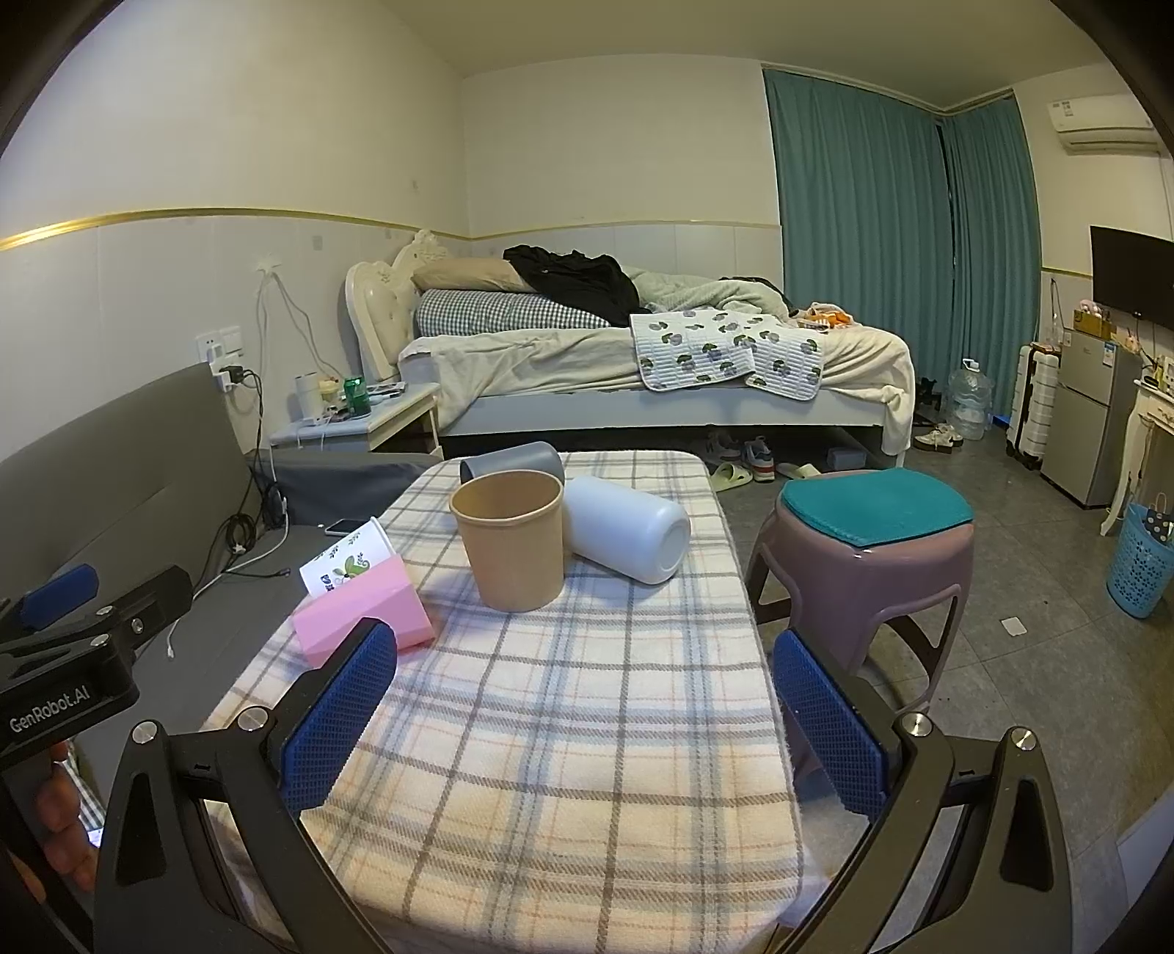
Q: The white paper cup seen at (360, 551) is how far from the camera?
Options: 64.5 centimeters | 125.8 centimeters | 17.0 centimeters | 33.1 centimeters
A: 33.1 centimeters
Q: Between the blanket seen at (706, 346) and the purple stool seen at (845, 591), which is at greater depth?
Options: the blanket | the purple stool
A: the blanket
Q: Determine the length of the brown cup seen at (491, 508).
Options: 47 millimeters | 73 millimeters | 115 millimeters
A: 115 millimeters
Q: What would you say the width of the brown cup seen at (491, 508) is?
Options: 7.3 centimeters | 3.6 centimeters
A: 7.3 centimeters
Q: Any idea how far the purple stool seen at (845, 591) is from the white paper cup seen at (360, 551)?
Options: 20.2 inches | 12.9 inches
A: 20.2 inches
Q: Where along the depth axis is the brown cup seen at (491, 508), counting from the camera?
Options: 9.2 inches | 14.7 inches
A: 14.7 inches
